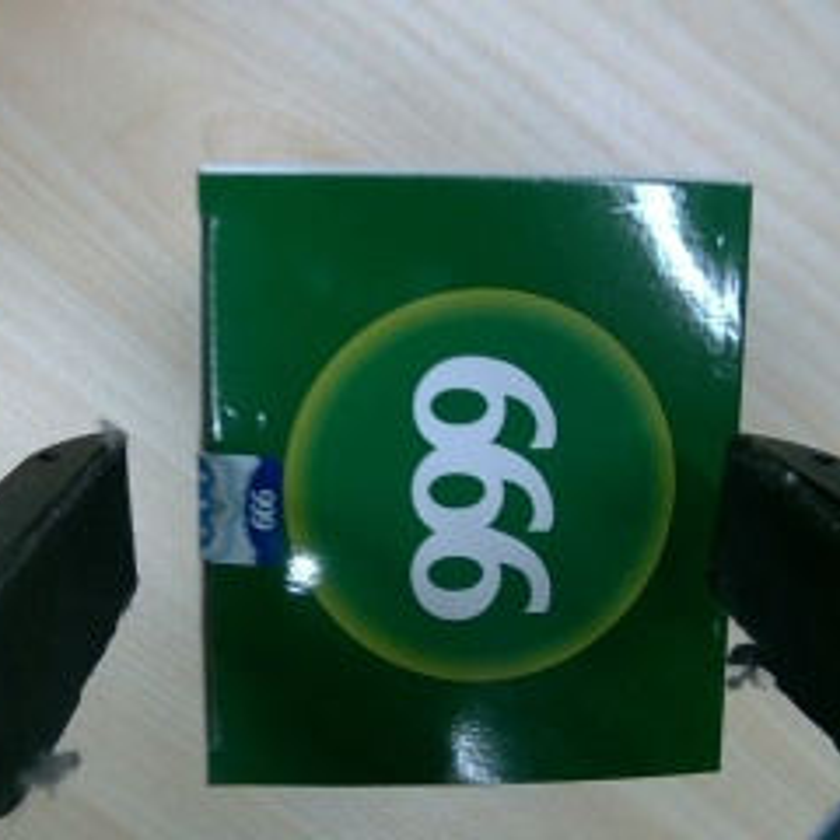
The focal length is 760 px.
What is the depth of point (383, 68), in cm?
17.1
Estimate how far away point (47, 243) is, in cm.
17.2
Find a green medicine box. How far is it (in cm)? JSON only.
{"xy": [474, 330], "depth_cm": 10.1}
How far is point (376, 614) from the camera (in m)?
0.105
